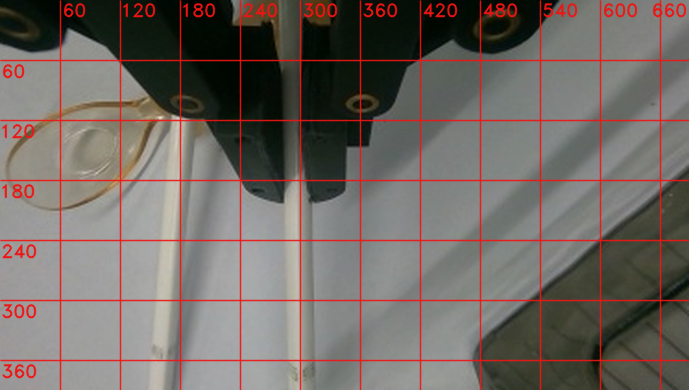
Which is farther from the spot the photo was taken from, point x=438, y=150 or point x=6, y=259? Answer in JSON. {"answer": "point x=6, y=259"}
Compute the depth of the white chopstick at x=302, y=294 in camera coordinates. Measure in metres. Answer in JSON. {"answer_m": 0.11}
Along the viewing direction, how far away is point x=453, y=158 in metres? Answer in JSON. {"answer_m": 0.13}
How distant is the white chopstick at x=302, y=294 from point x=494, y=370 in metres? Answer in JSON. {"answer_m": 0.07}
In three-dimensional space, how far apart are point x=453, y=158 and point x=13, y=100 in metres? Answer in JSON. {"answer_m": 0.15}
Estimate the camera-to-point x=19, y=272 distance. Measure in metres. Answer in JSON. {"answer_m": 0.15}
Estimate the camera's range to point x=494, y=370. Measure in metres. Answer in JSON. {"answer_m": 0.13}
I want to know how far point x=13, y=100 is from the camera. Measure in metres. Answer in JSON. {"answer_m": 0.13}
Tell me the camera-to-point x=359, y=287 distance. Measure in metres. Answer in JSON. {"answer_m": 0.14}
